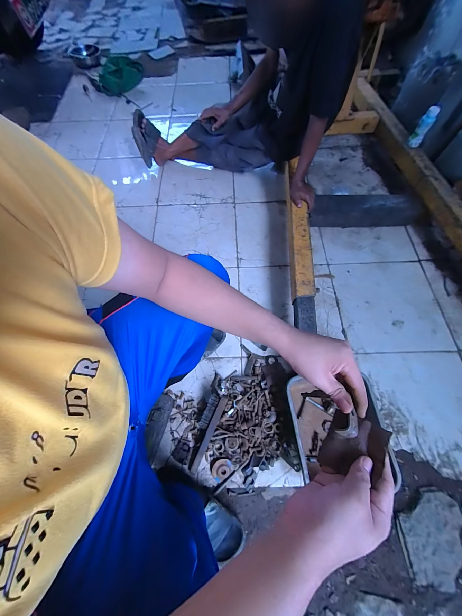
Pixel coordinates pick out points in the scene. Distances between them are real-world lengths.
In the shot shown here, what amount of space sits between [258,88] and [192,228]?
60.8 cm

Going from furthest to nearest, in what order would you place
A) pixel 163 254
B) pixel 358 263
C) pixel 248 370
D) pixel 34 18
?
pixel 34 18
pixel 358 263
pixel 248 370
pixel 163 254

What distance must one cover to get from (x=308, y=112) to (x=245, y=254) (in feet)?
1.759

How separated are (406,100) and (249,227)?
1117mm

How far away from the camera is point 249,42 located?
1603 millimetres

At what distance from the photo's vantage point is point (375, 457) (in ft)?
0.946

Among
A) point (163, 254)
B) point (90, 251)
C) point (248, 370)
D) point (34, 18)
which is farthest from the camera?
point (34, 18)

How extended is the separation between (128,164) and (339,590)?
192.5cm

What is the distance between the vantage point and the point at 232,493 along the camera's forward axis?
27.50 inches

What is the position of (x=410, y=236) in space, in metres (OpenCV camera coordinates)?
(0.805, -0.319, 1.038)

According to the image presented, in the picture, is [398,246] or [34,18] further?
[34,18]

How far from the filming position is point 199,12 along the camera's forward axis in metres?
1.599

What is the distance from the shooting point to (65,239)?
7.90 inches

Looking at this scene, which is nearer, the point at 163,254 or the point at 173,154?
the point at 163,254

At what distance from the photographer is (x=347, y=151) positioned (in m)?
1.254

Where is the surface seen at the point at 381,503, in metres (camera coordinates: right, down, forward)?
(0.166, 0.216, 0.255)

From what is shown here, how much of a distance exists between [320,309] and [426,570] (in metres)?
0.754

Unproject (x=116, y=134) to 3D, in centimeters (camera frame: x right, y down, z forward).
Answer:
(-67.2, -101.3, 135.0)

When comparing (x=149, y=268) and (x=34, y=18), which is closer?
(x=149, y=268)

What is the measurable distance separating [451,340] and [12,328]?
3.808ft

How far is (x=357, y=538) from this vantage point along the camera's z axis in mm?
234

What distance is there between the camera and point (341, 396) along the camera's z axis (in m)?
0.319

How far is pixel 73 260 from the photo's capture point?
0.223m
